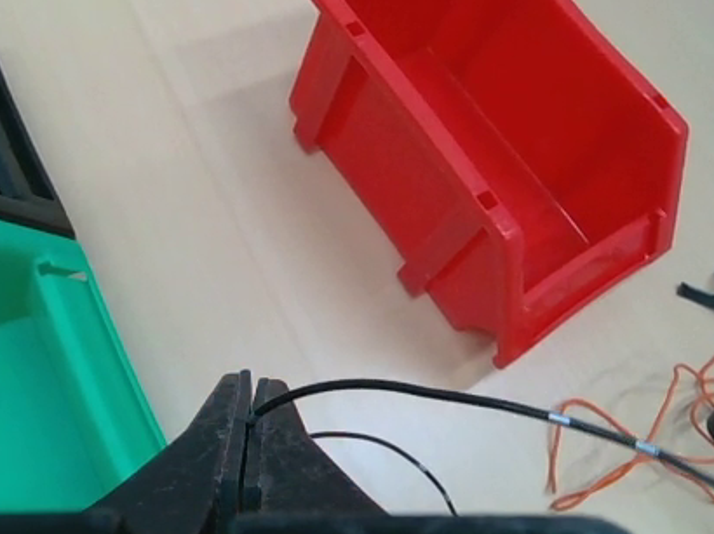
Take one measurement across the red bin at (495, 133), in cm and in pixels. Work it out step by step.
Physical size ≈ 12.9 cm
Edge pixels: (362, 201), (596, 30)
Size in the image = √((596 - 362)² + (201 - 30)²) = 290 px
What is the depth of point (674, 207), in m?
0.314
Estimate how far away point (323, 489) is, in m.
0.084
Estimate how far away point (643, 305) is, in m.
0.353
